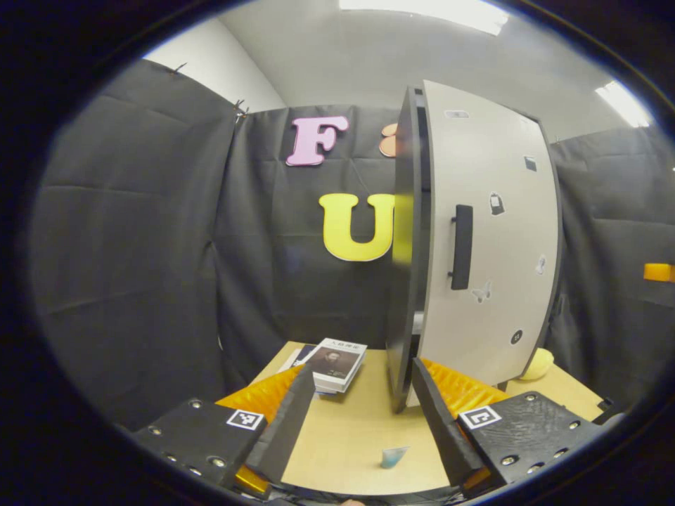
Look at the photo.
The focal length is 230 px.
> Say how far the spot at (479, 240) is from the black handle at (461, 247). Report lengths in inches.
about 2.0 in
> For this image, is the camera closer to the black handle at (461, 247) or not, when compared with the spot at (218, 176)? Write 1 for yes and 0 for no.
1
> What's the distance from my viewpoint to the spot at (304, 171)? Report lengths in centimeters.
about 97.8 cm
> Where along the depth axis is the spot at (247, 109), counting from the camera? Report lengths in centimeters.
about 101.5 cm
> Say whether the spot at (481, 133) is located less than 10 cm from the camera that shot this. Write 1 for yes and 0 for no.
0
